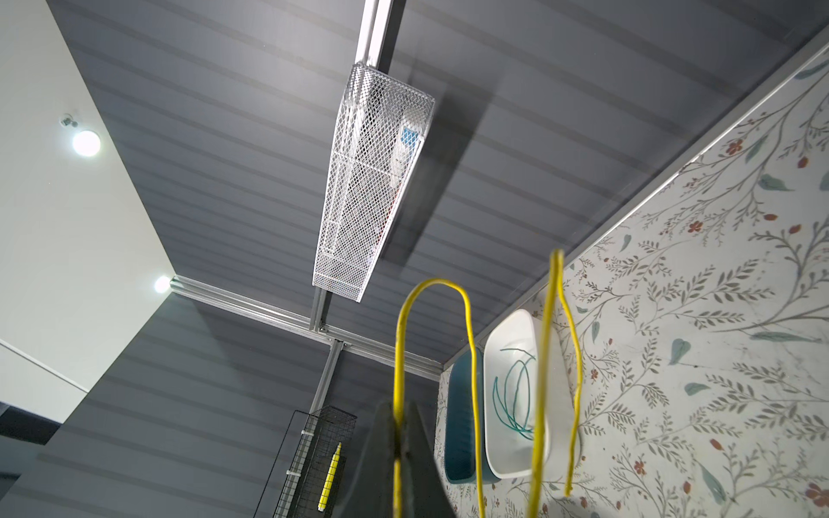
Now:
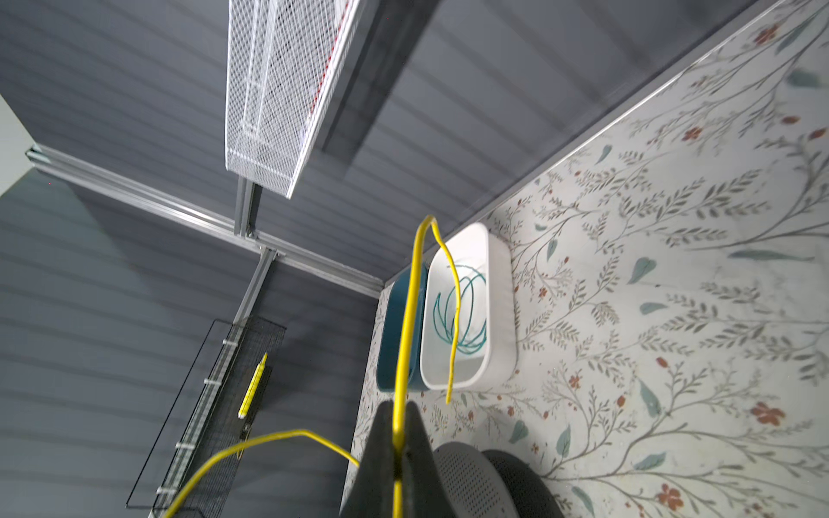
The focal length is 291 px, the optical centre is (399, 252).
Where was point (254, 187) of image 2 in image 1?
[328, 292]
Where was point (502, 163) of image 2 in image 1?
[537, 251]
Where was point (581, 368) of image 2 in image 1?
[643, 453]
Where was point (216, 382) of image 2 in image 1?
[296, 474]
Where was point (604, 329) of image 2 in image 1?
[656, 410]
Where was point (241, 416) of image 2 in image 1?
[321, 509]
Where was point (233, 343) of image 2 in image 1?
[310, 434]
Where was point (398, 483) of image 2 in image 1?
on the gripper
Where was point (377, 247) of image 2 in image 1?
[433, 332]
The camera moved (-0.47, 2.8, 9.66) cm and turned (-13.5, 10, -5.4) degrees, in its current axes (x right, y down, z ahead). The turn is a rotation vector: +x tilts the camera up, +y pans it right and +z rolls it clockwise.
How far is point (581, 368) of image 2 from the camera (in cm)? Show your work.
Match in image 1: (643, 453)
Lens distortion: small, but non-square pixels can throw off triangulation
Depth by eye ≈ 32.0 cm
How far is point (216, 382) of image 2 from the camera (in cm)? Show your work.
Match in image 1: (296, 474)
Lens distortion: small, but non-square pixels can throw off triangulation
Depth by eye ≈ 69.6 cm
